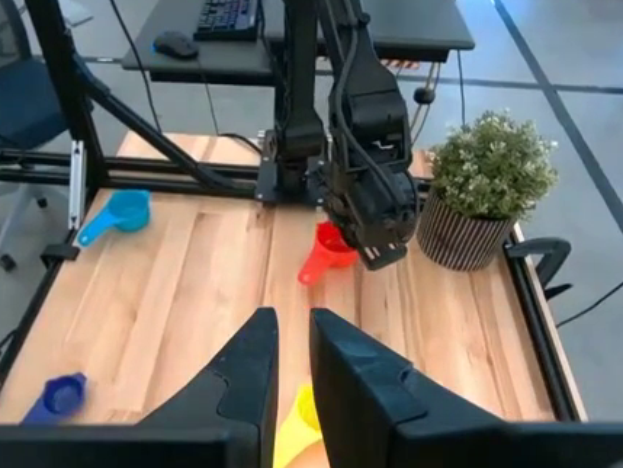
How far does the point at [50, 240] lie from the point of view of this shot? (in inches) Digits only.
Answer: 70.8
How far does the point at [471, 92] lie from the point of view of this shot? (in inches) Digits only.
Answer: 119.5
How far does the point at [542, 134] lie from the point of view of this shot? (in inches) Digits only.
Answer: 108.9
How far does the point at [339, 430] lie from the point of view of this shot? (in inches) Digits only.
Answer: 3.4
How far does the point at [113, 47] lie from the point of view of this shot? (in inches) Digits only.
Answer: 114.7
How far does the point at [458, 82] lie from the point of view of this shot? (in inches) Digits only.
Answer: 122.8
